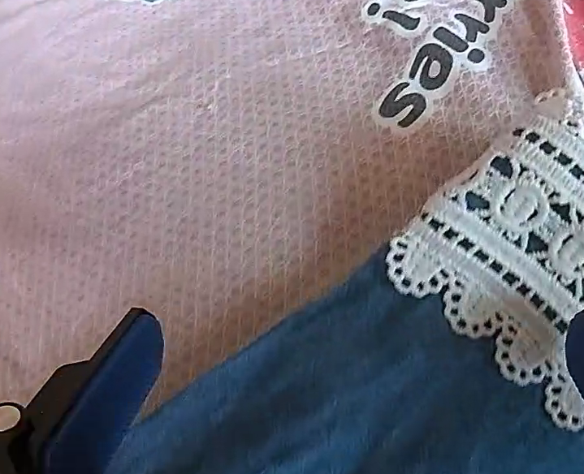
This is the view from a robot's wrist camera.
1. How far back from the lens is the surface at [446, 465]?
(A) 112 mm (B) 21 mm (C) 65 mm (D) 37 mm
(A) 112 mm
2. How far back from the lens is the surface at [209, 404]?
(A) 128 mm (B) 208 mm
(A) 128 mm
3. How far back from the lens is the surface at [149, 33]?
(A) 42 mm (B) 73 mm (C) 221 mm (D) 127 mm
(C) 221 mm
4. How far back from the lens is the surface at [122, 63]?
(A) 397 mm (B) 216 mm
(B) 216 mm
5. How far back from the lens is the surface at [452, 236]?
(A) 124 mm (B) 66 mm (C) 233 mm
(A) 124 mm
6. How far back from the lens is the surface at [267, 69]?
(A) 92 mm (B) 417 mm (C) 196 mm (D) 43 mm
(C) 196 mm
